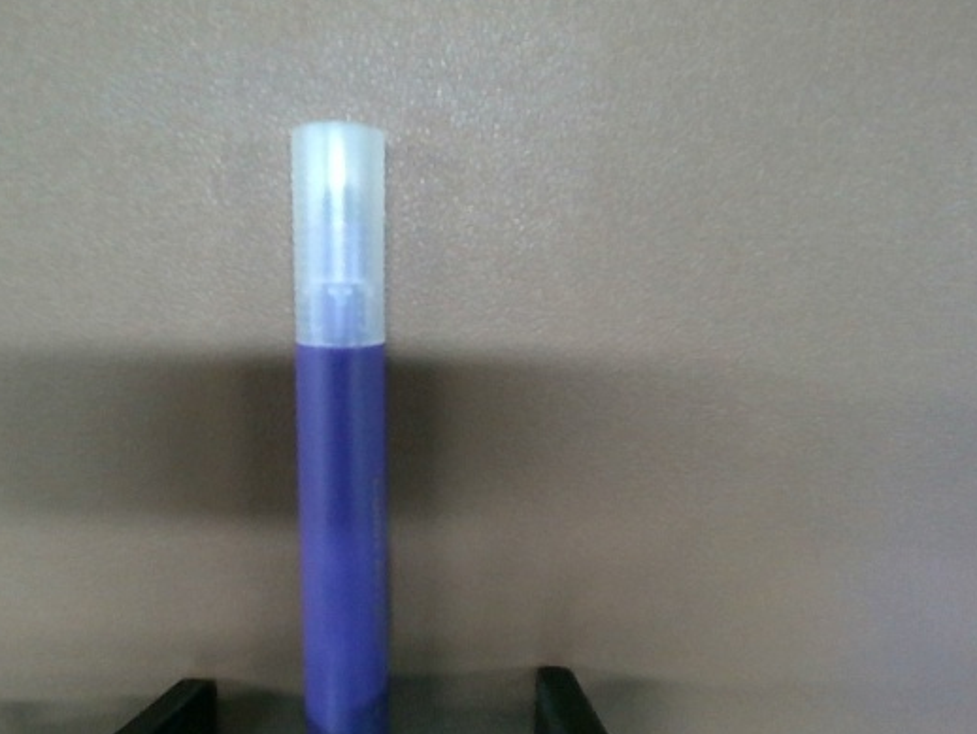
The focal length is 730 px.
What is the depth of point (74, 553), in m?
0.135
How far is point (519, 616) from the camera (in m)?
0.143
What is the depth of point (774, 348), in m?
0.136
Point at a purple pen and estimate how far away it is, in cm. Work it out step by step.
Position in the image: (334, 155)
Opposite edges: (299, 487), (386, 486)
Size in pixels = sqrt((386 - 299)^2 + (487 - 486)^2) = 87 px
Actual size: about 1.5 cm
Depth = focal length * actual size / size in pixels = 730 * 1.5 / 87 = 12.6 cm
